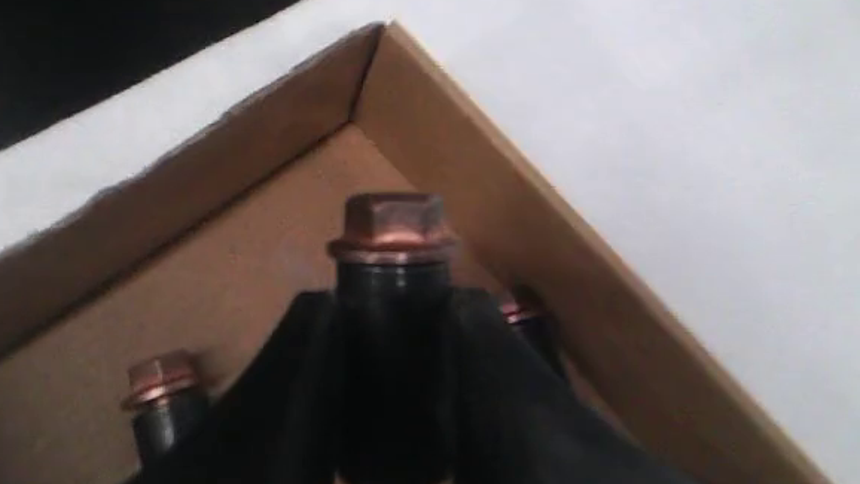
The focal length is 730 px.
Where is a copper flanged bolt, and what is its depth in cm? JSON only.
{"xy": [392, 228], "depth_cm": 10.7}
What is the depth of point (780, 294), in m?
0.241
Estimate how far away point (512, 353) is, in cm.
9.2
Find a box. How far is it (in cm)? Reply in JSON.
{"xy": [191, 258], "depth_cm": 21.4}
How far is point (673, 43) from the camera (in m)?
0.282
